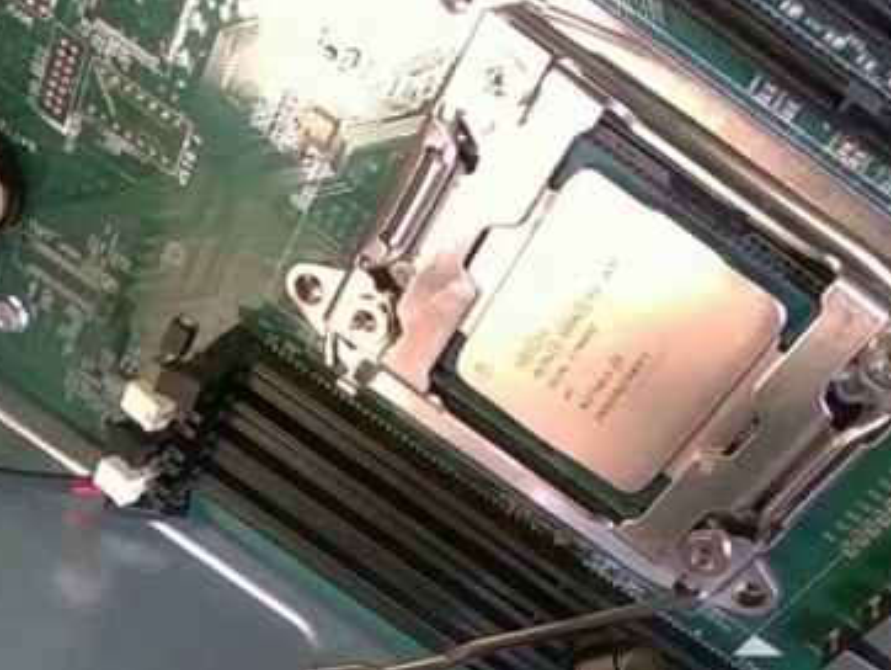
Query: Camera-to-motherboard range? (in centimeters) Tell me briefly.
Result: Roughly 15.9 cm from the viewpoint.
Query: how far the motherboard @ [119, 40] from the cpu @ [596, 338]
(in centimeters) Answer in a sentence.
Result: It's about 9.3 cm.
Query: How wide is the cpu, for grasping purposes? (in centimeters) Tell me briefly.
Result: Probably around 3.8 cm.
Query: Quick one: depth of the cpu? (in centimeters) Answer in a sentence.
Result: The cpu sits about 15.0 cm away.
